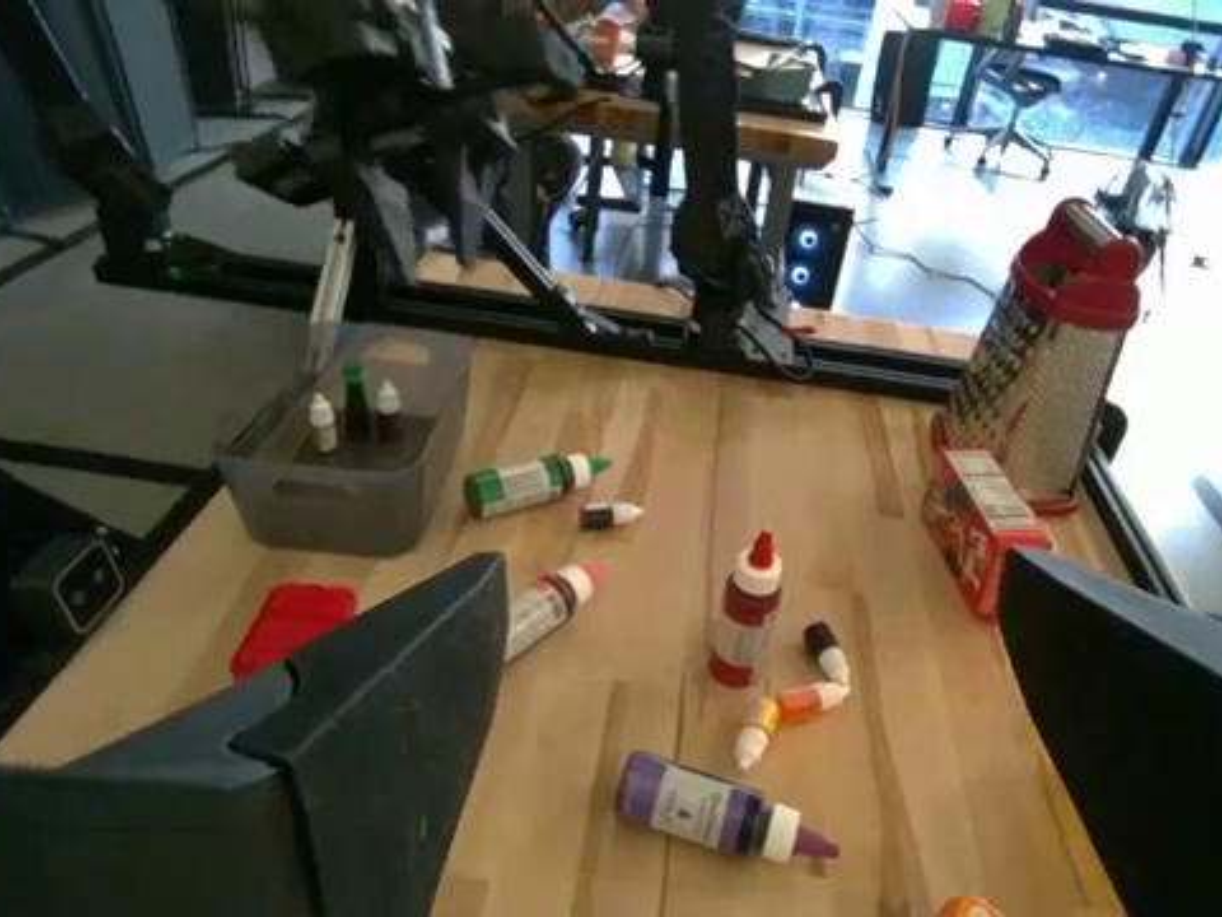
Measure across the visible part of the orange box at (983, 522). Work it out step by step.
Actual span: about 7.6 cm
Edge pixels: (942, 552), (1019, 497)
Span in pixels = sqrt((1019 - 942)^2 + (552 - 497)^2) = 95 px
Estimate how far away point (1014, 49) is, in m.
3.807
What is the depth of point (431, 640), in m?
0.080
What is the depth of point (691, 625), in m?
0.573
